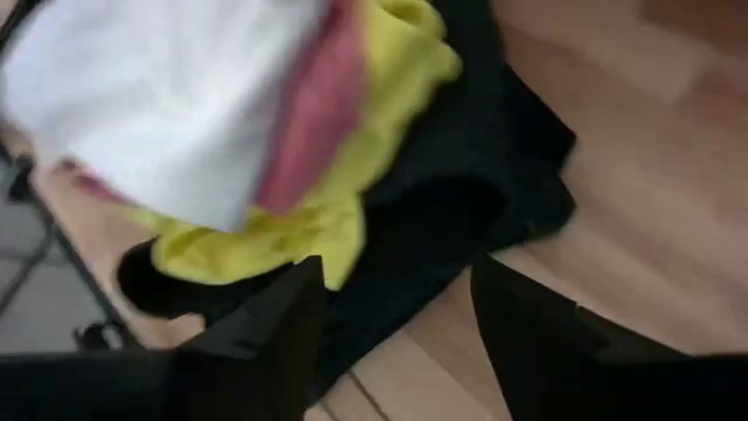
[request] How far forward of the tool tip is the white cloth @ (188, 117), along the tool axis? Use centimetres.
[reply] ~7.6 centimetres
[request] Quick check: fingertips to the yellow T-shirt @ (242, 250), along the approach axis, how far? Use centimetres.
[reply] ~14.1 centimetres
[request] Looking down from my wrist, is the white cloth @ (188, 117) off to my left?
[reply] yes
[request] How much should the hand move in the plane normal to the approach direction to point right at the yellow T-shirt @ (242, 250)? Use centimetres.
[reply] left by 10.1 centimetres; down by 6.3 centimetres
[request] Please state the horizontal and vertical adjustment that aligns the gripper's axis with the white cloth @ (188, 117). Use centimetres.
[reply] left by 9.2 centimetres; up by 3.6 centimetres
